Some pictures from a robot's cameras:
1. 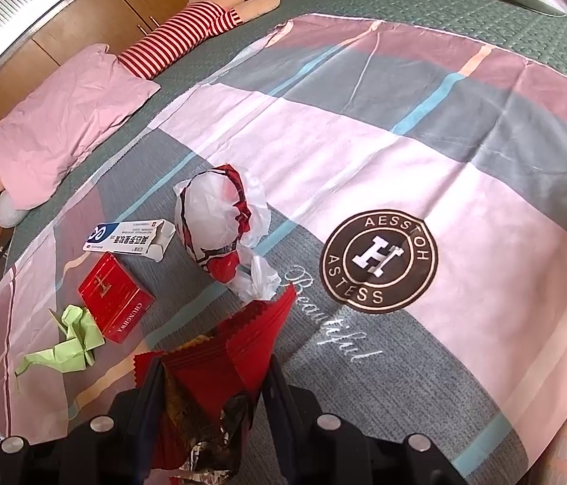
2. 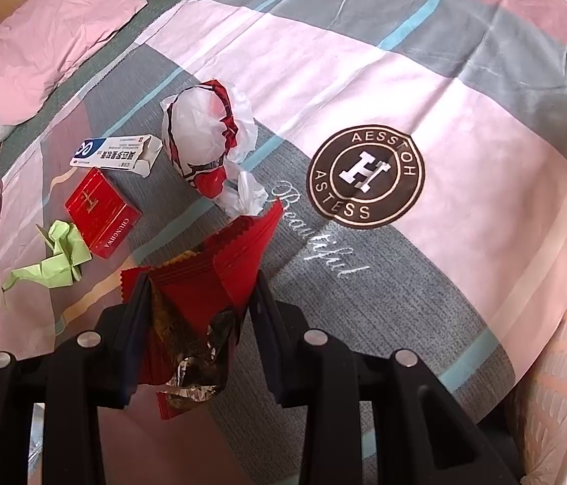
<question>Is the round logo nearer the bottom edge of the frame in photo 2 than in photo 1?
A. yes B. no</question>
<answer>B</answer>
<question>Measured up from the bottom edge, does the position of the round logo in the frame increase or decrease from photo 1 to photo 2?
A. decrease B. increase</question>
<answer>B</answer>
